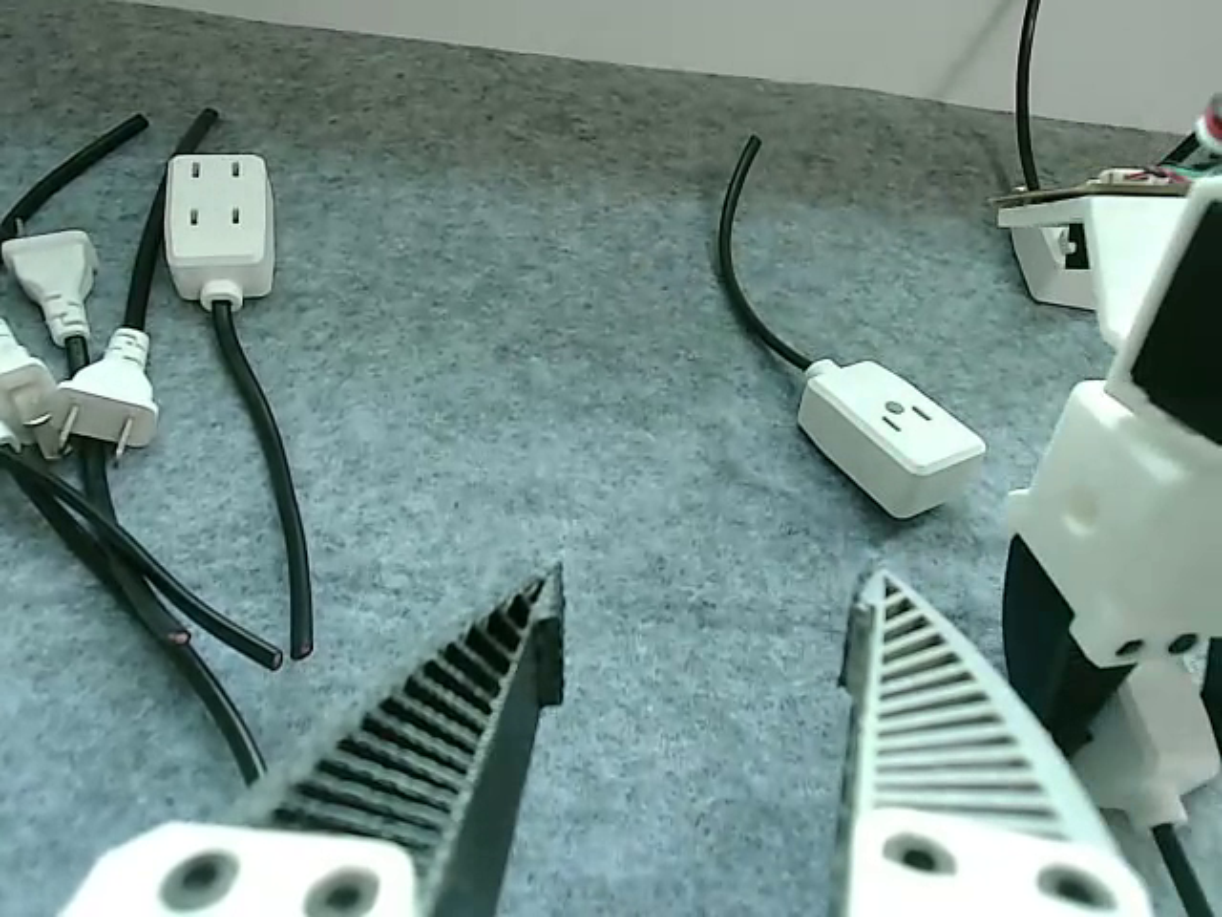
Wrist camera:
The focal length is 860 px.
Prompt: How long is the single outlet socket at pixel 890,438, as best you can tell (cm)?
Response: approx. 5.6 cm

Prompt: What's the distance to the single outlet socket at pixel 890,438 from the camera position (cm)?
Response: approx. 24.0 cm

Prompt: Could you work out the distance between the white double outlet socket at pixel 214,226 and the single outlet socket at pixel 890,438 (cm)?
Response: approx. 21.0 cm

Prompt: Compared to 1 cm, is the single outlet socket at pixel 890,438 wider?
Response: yes

